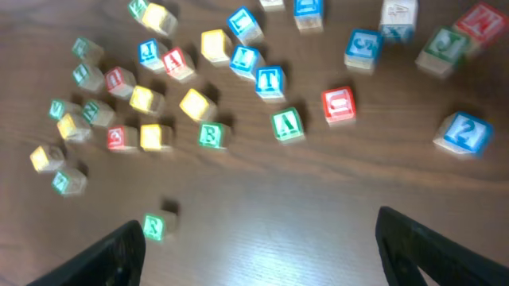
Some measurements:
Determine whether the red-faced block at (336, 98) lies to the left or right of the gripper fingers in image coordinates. Right
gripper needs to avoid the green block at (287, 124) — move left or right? Left
